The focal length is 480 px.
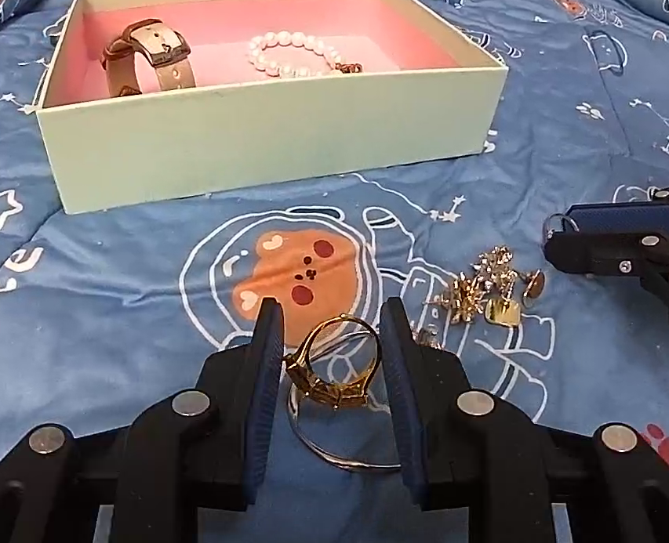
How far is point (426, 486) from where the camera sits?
0.071 m

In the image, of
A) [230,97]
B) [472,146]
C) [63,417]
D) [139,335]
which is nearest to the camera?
[63,417]

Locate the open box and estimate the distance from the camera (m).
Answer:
(267, 142), 0.178 m

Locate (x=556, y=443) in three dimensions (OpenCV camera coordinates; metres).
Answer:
(0.039, 0.032, 0.076)

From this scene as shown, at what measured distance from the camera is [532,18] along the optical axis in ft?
1.291

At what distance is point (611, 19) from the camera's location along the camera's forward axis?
448mm

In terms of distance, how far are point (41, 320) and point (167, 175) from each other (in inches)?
2.88

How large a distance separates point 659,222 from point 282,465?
0.168 metres

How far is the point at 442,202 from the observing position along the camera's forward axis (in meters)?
0.197

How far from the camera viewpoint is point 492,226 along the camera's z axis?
0.191 meters

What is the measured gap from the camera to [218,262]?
16.0 cm

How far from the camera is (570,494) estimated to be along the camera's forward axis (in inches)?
2.75

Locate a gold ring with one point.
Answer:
(334, 363)

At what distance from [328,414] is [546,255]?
4.41 inches

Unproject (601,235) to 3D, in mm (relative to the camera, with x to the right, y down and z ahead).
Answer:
(102, -10, 164)

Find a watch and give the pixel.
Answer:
(152, 55)

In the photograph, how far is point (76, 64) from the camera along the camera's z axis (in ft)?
0.677

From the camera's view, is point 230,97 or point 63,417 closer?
point 63,417

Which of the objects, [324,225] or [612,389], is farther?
[324,225]

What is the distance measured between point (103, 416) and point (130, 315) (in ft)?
0.118
